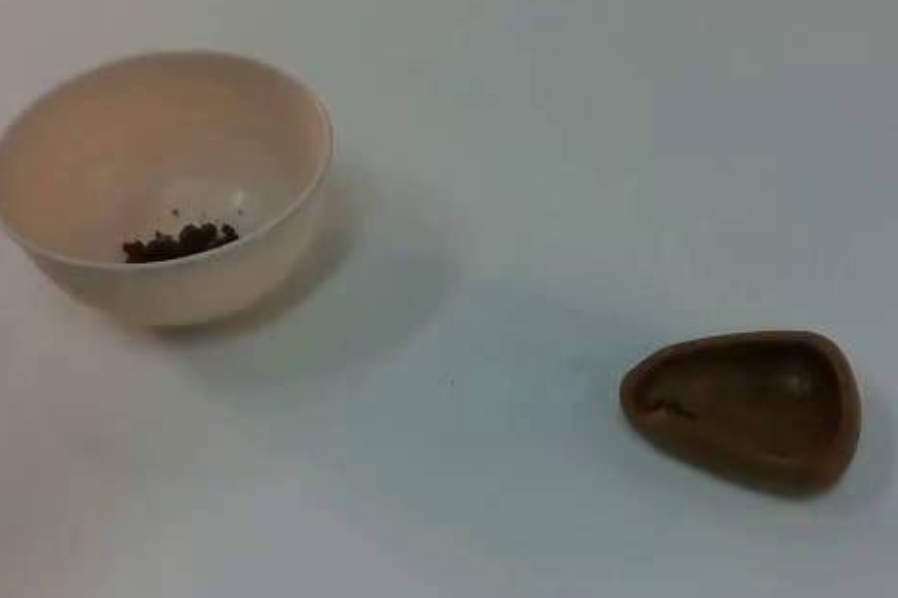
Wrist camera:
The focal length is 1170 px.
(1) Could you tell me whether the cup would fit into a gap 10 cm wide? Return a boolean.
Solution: True
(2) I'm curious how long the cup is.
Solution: ~9.1 cm.
